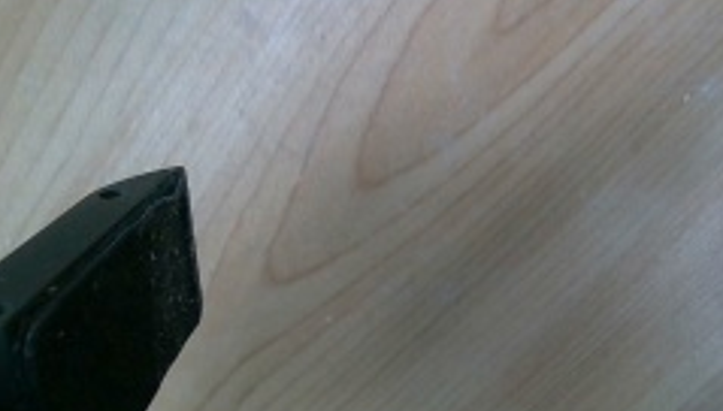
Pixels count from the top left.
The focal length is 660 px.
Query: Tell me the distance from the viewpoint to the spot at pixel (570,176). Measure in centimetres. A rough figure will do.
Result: Somewhere near 12 cm.
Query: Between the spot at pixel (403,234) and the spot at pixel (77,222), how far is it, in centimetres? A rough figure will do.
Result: About 7 cm, straight-line.
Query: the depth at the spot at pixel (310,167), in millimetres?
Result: Estimated at 131 mm.
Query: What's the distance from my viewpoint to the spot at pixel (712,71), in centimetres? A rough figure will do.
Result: The spot at pixel (712,71) sits about 11 cm away.
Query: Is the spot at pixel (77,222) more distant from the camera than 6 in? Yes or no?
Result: No
